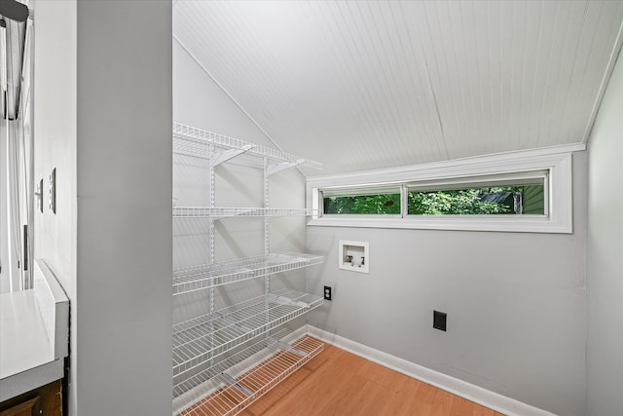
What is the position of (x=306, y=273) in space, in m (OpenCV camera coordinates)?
(-0.05, 0.63, 2.56)

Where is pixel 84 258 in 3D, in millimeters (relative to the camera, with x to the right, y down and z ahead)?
(-382, 85, 443)

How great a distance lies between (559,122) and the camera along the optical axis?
1338mm

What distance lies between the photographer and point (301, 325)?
2477 millimetres

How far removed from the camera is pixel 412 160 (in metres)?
1.92

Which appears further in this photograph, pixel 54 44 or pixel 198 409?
pixel 198 409

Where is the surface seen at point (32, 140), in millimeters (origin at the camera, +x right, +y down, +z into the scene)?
(-1302, -314, 1230)

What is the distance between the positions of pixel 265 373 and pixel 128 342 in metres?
1.71

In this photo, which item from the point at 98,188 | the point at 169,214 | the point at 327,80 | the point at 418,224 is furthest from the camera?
the point at 418,224

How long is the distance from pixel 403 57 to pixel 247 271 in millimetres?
1398

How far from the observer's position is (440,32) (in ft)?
3.63

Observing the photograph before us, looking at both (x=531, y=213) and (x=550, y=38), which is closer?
(x=550, y=38)

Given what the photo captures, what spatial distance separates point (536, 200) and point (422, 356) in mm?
1284

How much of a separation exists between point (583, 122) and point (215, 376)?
8.14 feet

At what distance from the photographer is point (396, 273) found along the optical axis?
79.9 inches

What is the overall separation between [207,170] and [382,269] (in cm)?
150

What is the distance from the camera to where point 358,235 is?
224 centimetres

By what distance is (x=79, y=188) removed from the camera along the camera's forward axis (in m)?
0.44

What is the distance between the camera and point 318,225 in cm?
249

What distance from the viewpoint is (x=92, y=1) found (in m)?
0.45

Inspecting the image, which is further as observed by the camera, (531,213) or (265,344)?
(265,344)

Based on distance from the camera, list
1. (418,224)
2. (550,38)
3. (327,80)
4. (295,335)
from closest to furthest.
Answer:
(550,38)
(327,80)
(418,224)
(295,335)

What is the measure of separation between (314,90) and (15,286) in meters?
2.23
